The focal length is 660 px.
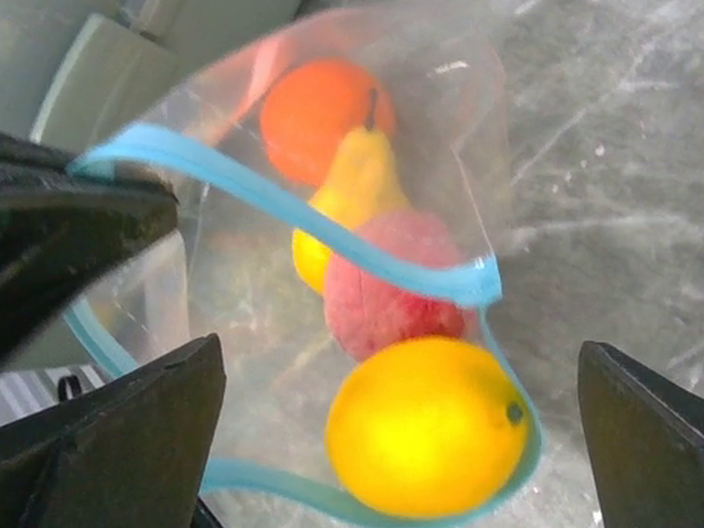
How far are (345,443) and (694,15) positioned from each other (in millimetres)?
265

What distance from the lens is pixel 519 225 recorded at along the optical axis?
0.349m

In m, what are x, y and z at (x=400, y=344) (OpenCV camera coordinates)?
(0.018, 0.029, 0.237)

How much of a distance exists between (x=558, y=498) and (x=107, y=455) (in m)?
0.269

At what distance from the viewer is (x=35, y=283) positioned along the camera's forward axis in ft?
0.537

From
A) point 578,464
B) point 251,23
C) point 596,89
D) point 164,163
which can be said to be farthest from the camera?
point 251,23

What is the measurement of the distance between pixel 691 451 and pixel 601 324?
24.7 cm

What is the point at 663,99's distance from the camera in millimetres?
314

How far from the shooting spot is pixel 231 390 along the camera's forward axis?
0.453 m

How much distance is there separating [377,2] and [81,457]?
0.395m

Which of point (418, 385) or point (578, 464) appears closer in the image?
point (418, 385)

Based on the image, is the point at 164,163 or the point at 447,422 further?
the point at 447,422

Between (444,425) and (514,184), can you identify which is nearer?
(444,425)

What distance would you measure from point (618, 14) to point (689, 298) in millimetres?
155

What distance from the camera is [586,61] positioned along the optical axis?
341mm

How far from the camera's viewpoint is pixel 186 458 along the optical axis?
129 mm

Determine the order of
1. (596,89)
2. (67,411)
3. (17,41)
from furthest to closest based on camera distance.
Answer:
(17,41), (596,89), (67,411)

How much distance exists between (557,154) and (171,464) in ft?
0.912

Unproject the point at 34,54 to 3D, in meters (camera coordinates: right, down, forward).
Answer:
(-0.167, -0.111, 0.371)

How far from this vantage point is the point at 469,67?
382 mm

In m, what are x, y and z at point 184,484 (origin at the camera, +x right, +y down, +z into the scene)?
(-0.031, 0.042, 0.129)

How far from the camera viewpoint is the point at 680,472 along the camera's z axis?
0.278 ft

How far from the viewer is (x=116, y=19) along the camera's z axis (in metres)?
0.384
